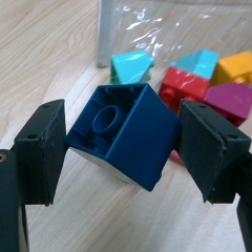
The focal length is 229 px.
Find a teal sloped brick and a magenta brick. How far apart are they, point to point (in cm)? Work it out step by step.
Teal sloped brick: pixel (130, 66), depth ≈ 17.6 cm
Magenta brick: pixel (230, 99), depth ≈ 16.0 cm
Offset across the image ≈ 7.4 cm
Depth offset = 17.6 - 16.0 = 1.6 cm
Total distance = √(offset across the image² + depth offset²) = √(7.4² + 1.6²) = 7.6 cm
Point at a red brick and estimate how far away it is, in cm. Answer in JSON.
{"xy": [181, 87], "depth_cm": 16.6}
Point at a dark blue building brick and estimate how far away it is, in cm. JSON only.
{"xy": [124, 134], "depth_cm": 9.1}
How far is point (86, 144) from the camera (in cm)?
11.4
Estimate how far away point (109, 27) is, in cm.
18.4
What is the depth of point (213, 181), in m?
0.081
